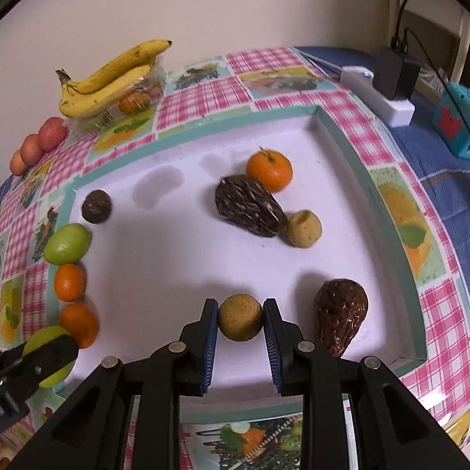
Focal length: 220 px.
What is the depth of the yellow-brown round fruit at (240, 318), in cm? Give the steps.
True size ≈ 2.6 cm
Edges: (240, 293), (240, 342)
Size in pixels = 342 - 293 = 49 px
Distance from the camera = focal length * true size / size in pixels = 220 * 2.6 / 49 = 11.7 cm
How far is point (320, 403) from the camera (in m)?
0.05
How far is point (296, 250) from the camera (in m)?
0.15
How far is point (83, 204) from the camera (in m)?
0.17
